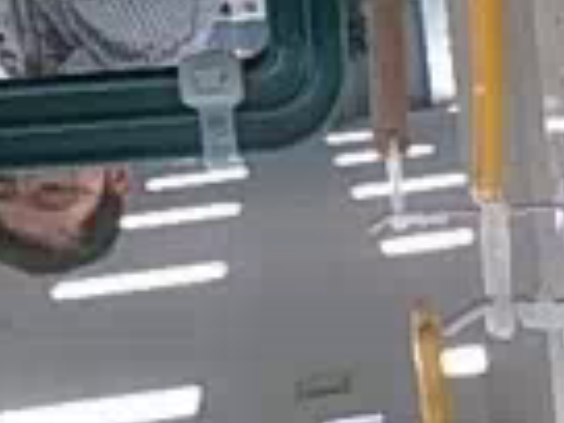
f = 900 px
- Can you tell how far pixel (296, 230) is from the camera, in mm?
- Looks like 4576 mm.
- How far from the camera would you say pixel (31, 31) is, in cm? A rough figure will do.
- 115 cm or so.
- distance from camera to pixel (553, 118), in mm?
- Estimated at 443 mm.
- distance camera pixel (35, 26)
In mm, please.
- I'd estimate 1146 mm.
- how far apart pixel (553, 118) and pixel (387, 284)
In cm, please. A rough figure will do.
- ~377 cm
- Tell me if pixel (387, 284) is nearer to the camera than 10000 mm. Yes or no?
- Yes.
